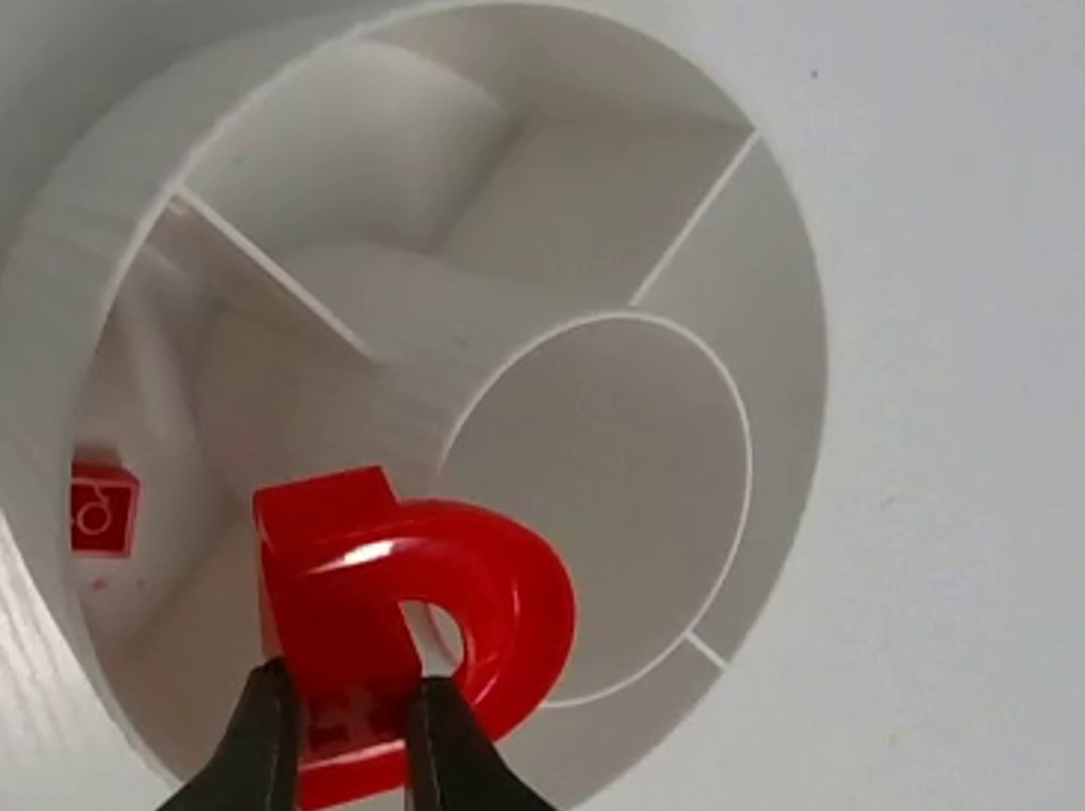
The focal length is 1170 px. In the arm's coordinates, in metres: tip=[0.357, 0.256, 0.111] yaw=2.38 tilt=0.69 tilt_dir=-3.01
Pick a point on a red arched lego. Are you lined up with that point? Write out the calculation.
Red arched lego: pixel (337, 557)
Going straight down, the gripper lands at: (356, 691)
Offset right in the picture ≈ -0.004 m
Offset up in the picture ≈ 0.021 m
Picture right, in the arm's axes = (cos(yaw), sin(yaw)) = (cos(2.38), sin(2.38)) = (-0.724, 0.690)
Picture up, in the arm's axes = (-sin(yaw), cos(yaw)) = (-0.690, -0.724)
Move = offset right · picture right + offset up · picture up = -0.004 · (-0.724, 0.690) + 0.021 · (-0.690, -0.724) = (-0.012, -0.018) m
Goal = tip + move = (0.357, 0.256) + (-0.012, -0.018) = (0.345, 0.238) m
Length of the move = √((-0.012)² + (-0.018)²) = 0.022 m
Lined up (within 0.02 m)? 0.022 ≥ 0.02, so no
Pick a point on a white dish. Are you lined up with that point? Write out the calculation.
White dish: pixel (31, 316)
Going straight down, the gripper lands at: (356, 691)
Offset right in the picture ≈ -0.022 m
Offset up in the picture ≈ 0.039 m
Picture right, in the arm's axes = (cos(yaw), sin(yaw)) = (cos(2.38), sin(2.38)) = (-0.724, 0.690)
Picture up, in the arm's axes = (-sin(yaw), cos(yaw)) = (-0.690, -0.724)
Move = offset right · picture right + offset up · picture up = -0.022 · (-0.724, 0.690) + 0.039 · (-0.690, -0.724) = (-0.011, -0.043) m
Goal = tip + move = (0.357, 0.256) + (-0.011, -0.043) = (0.346, 0.213) m
Length of the move = √((-0.011)² + (-0.043)²) = 0.044 m
Lined up (within 0.02 m)? 0.044 ≥ 0.02, so no
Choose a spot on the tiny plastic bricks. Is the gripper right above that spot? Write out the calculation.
Tiny plastic bricks: pixel (102, 509)
Going straight down, the gripper lands at: (356, 691)
Offset right in the picture ≈ -0.004 m
Offset up in the picture ≈ -0.006 m (measured parallel to the ground, though from here the point appears above the landing spot)
Picture right, in the arm's axes = (cos(yaw), sin(yaw)) = (cos(2.38), sin(2.38)) = (-0.724, 0.690)
Picture up, in the arm's axes = (-sin(yaw), cos(yaw)) = (-0.690, -0.724)
Move = offset right · picture right + offset up · picture up = -0.004 · (-0.724, 0.690) + (-0.006) · (-0.690, -0.724) = (0.007, 0.002) m
Goal = tip + move = (0.357, 0.256) + (0.007, 0.002) = (0.364, 0.258) m
Length of the move = √(0.007² + 0.002²) = 0.007 m
Lined up (within 0.02 m)? 0.007 < 0.02, so yes
